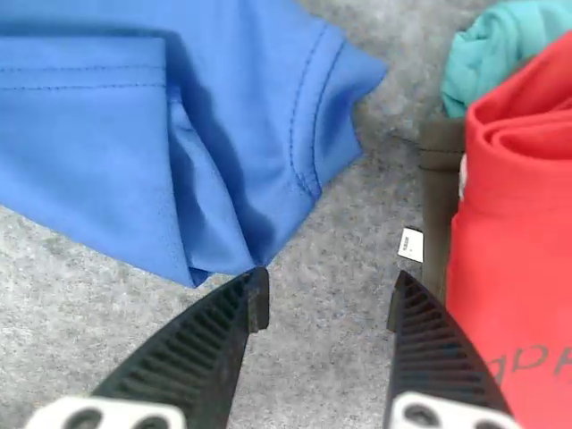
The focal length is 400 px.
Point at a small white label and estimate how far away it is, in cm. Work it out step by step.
Pixel: (412, 243)
Endpoints: (410, 258), (416, 229)
Size in the image = √((416 - 410)² + (258 - 229)²) = 30 px
Actual size ≈ 1.4 cm
Depth = focal length × actual size / size in the image = 400 × 1.4 / 30 = 18.7 cm
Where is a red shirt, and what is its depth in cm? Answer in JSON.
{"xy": [513, 232], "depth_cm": 10.6}
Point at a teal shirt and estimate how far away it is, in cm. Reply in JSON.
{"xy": [500, 44], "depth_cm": 13.6}
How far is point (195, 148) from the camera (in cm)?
15.3
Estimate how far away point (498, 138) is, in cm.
9.2
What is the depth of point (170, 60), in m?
0.154
